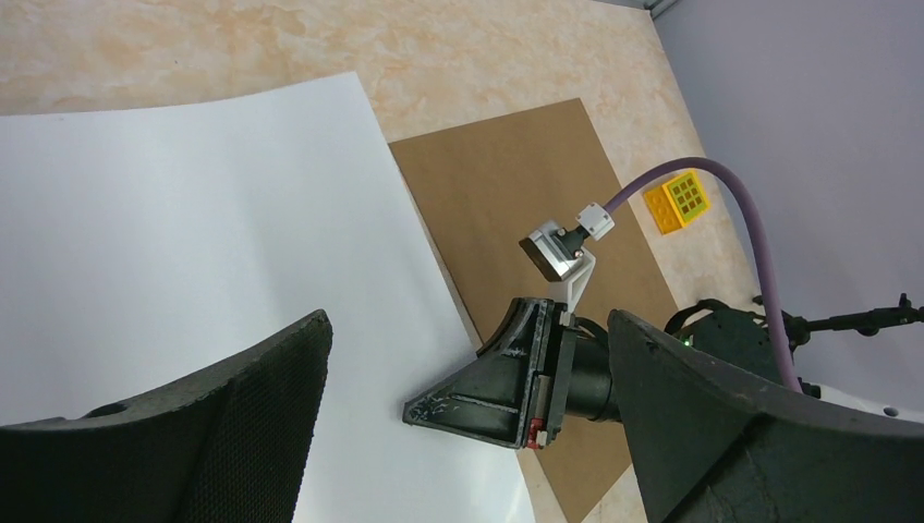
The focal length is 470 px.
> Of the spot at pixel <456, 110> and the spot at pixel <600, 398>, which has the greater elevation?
the spot at pixel <600, 398>
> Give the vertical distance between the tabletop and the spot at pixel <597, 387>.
about 0.135 m
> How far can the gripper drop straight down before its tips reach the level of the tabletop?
about 0.244 m
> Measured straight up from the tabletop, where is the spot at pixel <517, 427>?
about 0.107 m
